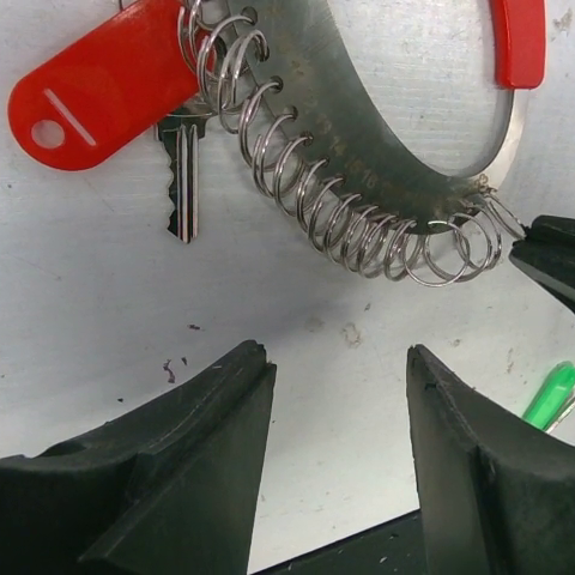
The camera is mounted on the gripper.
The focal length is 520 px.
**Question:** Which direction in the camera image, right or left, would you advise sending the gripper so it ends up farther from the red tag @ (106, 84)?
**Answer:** right

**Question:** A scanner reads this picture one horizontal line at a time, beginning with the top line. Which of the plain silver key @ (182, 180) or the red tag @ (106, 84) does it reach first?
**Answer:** the red tag

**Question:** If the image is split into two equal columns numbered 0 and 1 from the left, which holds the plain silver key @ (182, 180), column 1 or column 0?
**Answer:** column 0

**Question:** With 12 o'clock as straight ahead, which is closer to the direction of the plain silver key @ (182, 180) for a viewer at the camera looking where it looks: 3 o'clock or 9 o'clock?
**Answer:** 9 o'clock

